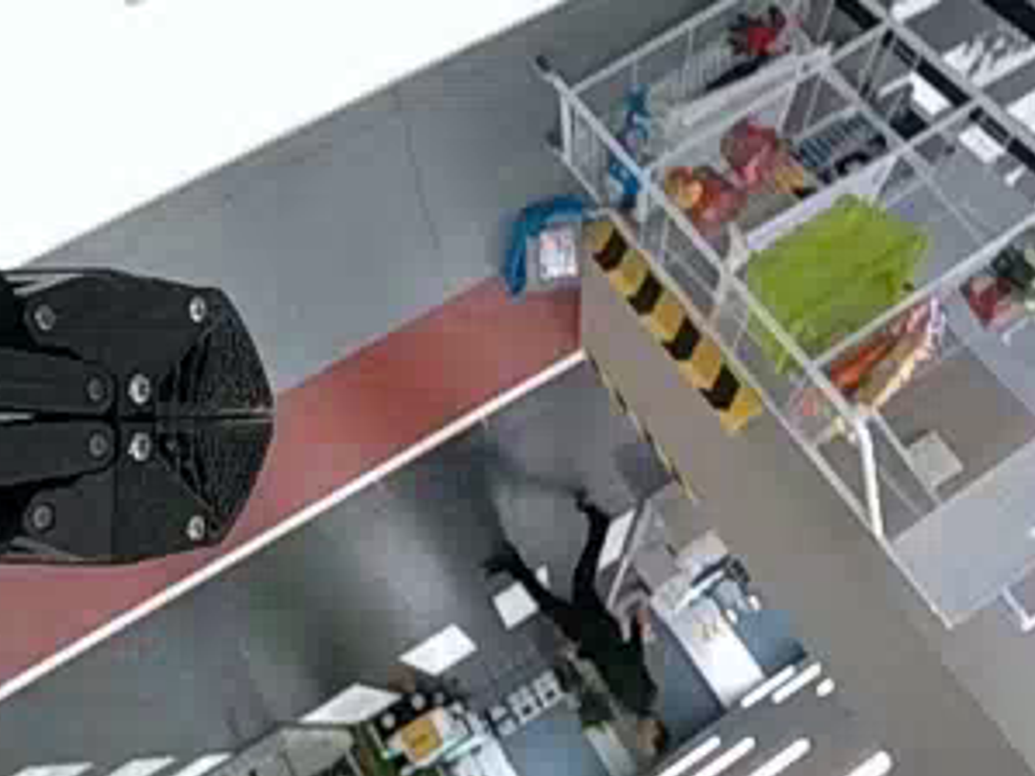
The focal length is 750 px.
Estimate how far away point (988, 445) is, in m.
2.053
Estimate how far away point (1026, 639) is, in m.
1.845
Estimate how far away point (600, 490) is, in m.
5.483
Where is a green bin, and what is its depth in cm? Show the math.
Position in the image: (835, 278)
Edge pixels: (774, 312), (912, 226)
Size in pixels = sqrt((912 - 774)**2 + (312 - 226)**2) = 163 px
Real size ~ 33.5 cm
Distance = focal length * real size / size in pixels = 750 * 33.5 / 163 = 154.1 cm
